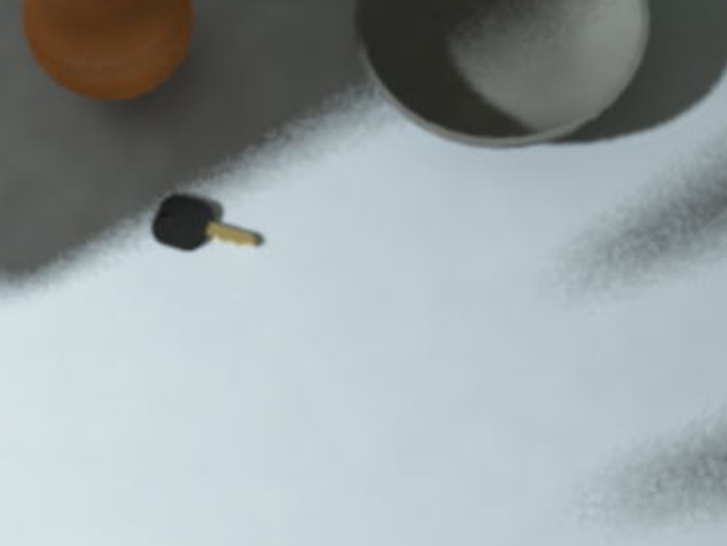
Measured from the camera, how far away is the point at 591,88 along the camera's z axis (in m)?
0.753

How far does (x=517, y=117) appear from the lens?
29.78 inches

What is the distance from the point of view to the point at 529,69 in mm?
766

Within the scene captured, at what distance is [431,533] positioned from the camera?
0.686 metres

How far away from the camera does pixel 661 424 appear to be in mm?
698
